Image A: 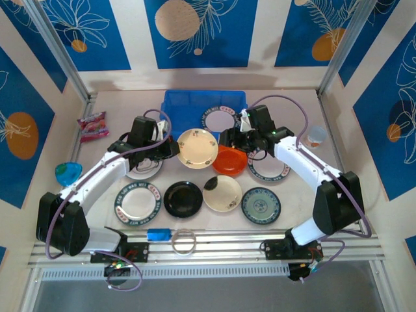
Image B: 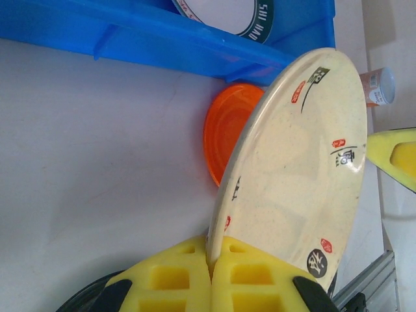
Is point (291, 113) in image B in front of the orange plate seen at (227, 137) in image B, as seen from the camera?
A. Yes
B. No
A.
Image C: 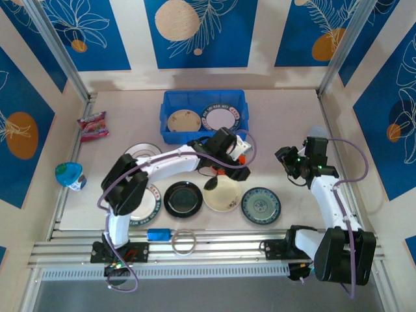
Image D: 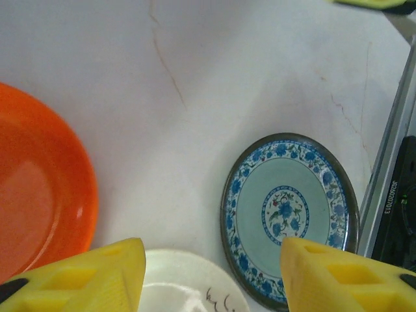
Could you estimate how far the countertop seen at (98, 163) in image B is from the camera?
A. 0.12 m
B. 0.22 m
B.
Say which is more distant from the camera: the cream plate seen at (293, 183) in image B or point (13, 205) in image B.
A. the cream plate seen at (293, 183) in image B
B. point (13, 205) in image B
B.
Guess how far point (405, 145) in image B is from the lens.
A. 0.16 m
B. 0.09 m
A.
